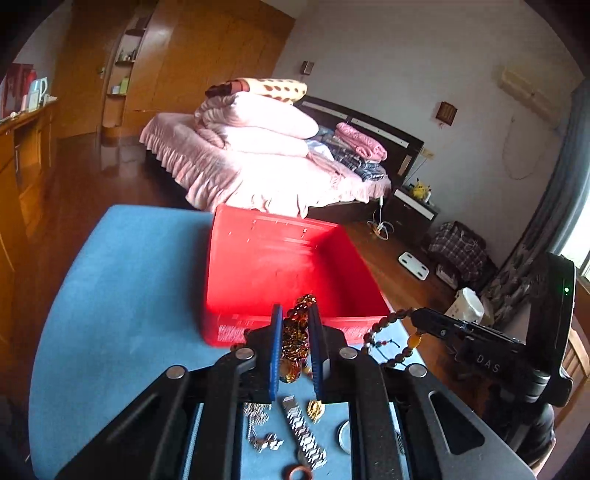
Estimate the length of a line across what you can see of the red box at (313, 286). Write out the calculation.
Physical size ≈ 26.1 cm
Endpoints: (207, 274), (381, 294)
Size in pixels = √((381 − 207)² + (294 − 274)²) = 175 px
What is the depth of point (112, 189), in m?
1.230
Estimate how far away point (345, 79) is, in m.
2.283
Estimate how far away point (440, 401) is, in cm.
4.8
